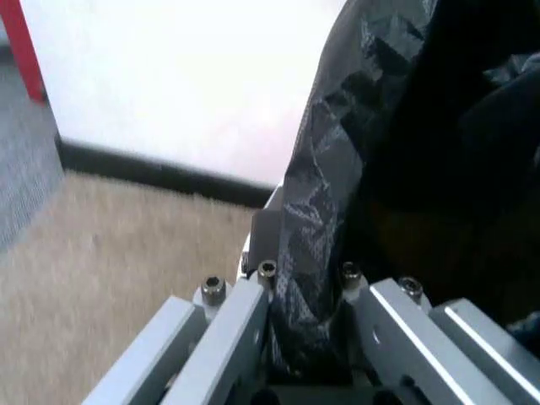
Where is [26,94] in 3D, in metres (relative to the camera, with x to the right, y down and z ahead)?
(-0.602, -0.202, 0.669)

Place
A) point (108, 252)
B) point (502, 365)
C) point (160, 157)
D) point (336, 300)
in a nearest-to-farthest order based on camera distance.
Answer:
point (502, 365), point (336, 300), point (108, 252), point (160, 157)

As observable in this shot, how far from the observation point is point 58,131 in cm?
51.9

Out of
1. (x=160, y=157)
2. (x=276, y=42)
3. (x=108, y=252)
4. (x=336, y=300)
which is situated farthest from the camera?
(x=160, y=157)

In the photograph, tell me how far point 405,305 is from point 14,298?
513 millimetres

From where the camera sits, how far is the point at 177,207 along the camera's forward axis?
0.544 metres

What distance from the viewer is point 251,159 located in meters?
0.521

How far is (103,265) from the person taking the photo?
1.471ft

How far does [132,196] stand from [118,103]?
0.136m

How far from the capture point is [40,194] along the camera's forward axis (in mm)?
506

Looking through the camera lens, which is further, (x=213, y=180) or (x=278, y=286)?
(x=213, y=180)

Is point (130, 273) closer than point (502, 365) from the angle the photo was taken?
No

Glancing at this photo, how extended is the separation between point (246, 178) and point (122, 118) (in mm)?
240

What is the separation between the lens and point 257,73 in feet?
1.432

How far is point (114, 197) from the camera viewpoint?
1.740ft

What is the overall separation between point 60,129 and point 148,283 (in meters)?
0.292

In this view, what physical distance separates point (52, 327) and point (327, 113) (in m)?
0.458

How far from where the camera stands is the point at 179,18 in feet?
1.319

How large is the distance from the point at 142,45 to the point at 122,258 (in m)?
0.262

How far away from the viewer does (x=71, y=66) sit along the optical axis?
44.9 centimetres

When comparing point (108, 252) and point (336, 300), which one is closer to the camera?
point (336, 300)

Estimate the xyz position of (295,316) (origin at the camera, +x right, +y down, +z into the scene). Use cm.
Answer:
(0.8, 2.6, 8.5)

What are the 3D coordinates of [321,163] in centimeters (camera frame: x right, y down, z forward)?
(1.6, -0.9, 8.5)
